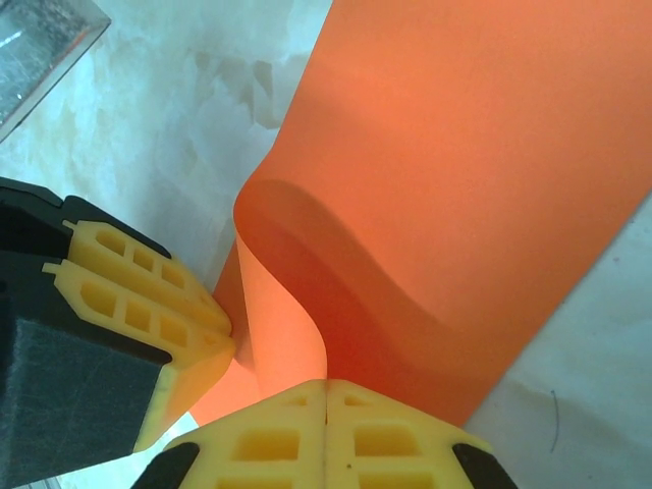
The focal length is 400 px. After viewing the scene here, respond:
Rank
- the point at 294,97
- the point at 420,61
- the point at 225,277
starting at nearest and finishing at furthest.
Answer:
the point at 420,61
the point at 294,97
the point at 225,277

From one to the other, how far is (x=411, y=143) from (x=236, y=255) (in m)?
0.075

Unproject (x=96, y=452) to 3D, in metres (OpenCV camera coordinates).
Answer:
(-0.060, 0.053, 0.103)

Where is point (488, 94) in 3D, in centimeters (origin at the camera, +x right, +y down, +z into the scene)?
(3.7, -3.5, 9.1)

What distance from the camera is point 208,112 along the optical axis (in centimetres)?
15.4

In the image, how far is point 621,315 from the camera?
0.079m

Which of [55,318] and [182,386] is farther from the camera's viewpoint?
[182,386]

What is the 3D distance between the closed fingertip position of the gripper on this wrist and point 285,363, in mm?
30

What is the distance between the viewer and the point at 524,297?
88mm

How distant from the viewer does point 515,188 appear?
3.48 inches

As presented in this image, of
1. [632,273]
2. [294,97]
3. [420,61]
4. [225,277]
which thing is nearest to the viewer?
[632,273]

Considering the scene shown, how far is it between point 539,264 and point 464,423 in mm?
43

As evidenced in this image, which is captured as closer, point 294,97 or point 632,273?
point 632,273

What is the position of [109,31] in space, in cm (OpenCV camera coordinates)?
(-11.0, -11.0, 20.1)

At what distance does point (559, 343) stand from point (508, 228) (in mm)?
27

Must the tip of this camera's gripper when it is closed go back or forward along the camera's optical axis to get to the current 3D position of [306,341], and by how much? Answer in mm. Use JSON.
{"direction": "forward", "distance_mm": 23}

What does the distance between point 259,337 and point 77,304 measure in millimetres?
53

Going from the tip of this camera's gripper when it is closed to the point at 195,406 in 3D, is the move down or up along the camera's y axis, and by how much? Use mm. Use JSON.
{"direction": "down", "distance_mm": 30}

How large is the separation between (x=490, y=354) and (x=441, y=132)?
5.4cm

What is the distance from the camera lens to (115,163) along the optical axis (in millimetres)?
200

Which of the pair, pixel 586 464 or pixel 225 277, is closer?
pixel 586 464

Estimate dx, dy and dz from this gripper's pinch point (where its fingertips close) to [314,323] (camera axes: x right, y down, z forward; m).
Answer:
(-0.004, -0.014, 0.022)

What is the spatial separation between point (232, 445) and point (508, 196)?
2.97 inches

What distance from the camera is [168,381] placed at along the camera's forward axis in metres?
0.105

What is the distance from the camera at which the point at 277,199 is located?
0.431 ft

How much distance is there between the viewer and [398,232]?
10.6cm

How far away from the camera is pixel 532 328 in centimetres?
8.8
